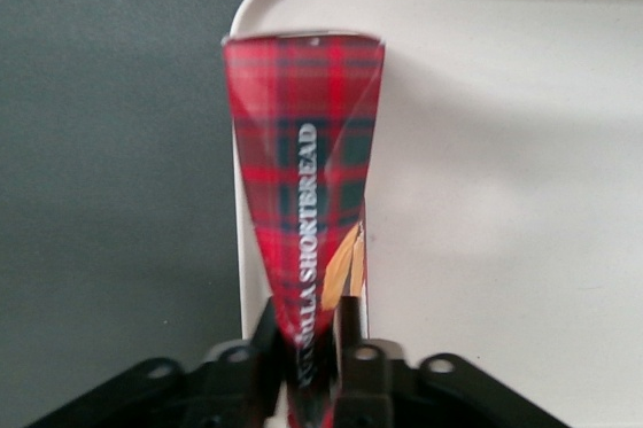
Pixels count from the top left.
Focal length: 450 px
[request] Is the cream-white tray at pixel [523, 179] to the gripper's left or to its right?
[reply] right
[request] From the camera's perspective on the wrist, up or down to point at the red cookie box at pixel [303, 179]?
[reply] up
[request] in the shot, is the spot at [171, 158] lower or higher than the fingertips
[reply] higher
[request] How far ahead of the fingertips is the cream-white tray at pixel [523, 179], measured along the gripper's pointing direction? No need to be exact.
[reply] about 0.08 m
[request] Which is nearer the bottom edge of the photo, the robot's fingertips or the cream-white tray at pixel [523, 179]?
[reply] the robot's fingertips
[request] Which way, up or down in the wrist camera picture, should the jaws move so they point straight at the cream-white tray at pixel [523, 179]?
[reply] up
